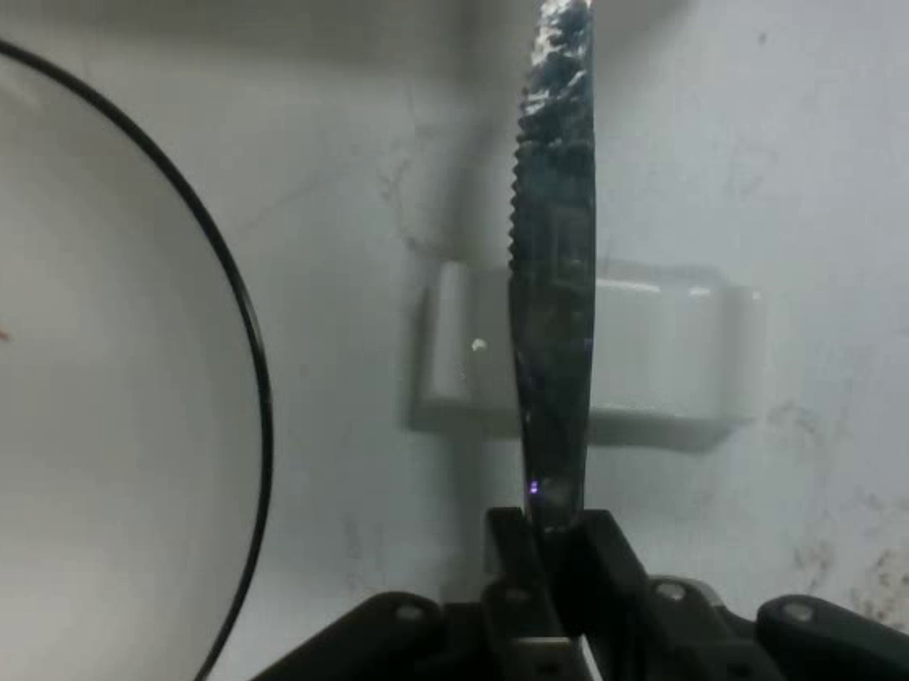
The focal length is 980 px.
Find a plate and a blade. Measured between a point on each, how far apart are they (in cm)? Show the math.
Plate: at (72, 434), depth: about 22.3 cm
Blade: at (553, 218), depth: about 17.3 cm
Difference across the image: about 10.8 cm
Depth difference = 22.3 - 17.3 = 5.0 cm
Straight-line distance = sqrt(difference across the image^2 + depth difference^2) = sqrt(10.8^2 + 5.0^2) = 11.9 cm
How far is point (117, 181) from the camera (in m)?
0.224
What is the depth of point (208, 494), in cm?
22.1
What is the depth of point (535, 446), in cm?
17.4
